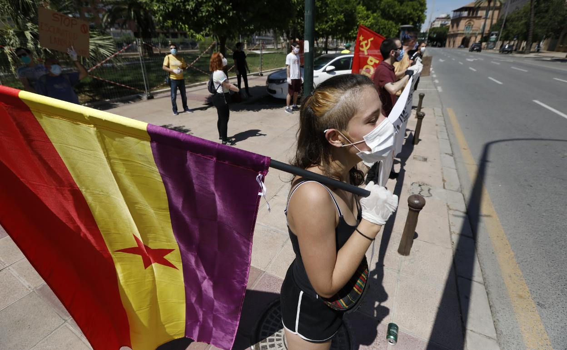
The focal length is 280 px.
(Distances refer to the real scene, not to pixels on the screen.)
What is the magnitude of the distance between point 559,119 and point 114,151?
11300 mm

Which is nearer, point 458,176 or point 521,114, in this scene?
point 458,176

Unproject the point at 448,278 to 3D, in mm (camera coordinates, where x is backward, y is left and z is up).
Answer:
(-2951, -1720, -1081)

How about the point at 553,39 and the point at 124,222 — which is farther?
the point at 553,39

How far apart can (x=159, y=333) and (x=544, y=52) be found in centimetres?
5736

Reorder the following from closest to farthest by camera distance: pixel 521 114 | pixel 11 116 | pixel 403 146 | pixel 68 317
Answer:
pixel 11 116
pixel 68 317
pixel 403 146
pixel 521 114

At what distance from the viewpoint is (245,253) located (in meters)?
1.35

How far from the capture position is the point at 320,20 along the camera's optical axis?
13.6 meters

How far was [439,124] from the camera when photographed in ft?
27.2

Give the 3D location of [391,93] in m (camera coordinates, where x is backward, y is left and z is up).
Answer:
(-4.50, -1.71, 1.29)

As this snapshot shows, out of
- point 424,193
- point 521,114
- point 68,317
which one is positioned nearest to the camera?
point 68,317

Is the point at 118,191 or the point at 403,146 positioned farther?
the point at 403,146

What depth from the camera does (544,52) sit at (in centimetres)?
4050

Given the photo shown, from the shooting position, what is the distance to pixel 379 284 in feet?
9.32

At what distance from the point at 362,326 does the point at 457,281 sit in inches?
49.0

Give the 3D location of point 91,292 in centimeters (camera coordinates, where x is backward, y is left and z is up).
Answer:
(-166, 112, -69)

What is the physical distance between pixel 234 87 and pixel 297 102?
187 inches

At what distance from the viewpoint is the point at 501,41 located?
58656mm

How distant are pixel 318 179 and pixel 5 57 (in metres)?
10.3

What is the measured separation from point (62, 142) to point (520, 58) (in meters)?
42.3

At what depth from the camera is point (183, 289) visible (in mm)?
1632

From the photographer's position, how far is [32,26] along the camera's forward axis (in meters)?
7.59

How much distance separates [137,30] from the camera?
92.5 ft
